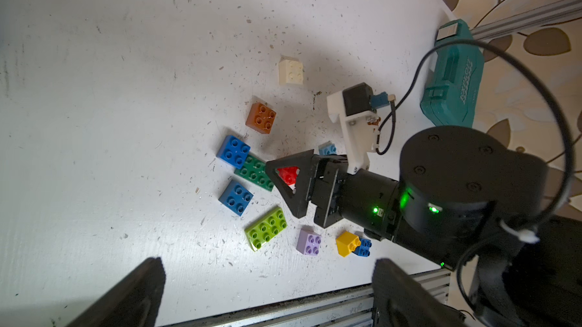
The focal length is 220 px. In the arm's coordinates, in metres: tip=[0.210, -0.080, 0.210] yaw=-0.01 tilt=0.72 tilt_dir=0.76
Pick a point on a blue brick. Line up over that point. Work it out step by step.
Blue brick: at (234, 151)
Where the gripper would land: (180, 192)
Error right in the image: about 0.063 m
Error up in the image: about 0.046 m
Image right, in the arm's axes = (cos(yaw), sin(yaw)) = (cos(-0.01), sin(-0.01)) = (1.000, -0.010)
Image up, in the arm's axes = (-sin(yaw), cos(yaw)) = (0.010, 1.000)
Move = error right * image right + error up * image up = 0.063 * (1.000, -0.010) + 0.046 * (0.010, 1.000) = (0.063, 0.045) m
New position = tip + move = (0.210, -0.080) + (0.063, 0.045) = (0.273, -0.035) m
Length of the move = sqrt(0.063^2 + 0.045^2) = 0.077 m
Lined up to begin with (within 0.02 m)? 0.077 >= 0.02, so no
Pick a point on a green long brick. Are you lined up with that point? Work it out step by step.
Green long brick: at (270, 224)
Where the gripper would land: (180, 192)
Error right in the image: about 0.123 m
Error up in the image: about -0.056 m
Image right, in the arm's axes = (cos(yaw), sin(yaw)) = (cos(-0.01), sin(-0.01)) = (1.000, -0.010)
Image up, in the arm's axes = (-sin(yaw), cos(yaw)) = (0.010, 1.000)
Move = error right * image right + error up * image up = 0.123 * (1.000, -0.010) + (-0.056) * (0.010, 1.000) = (0.122, -0.057) m
New position = tip + move = (0.210, -0.080) + (0.122, -0.057) = (0.332, -0.137) m
Length of the move = sqrt(0.122^2 + (-0.057)^2) = 0.135 m
Lined up (within 0.02 m)? 0.135 >= 0.02, so no
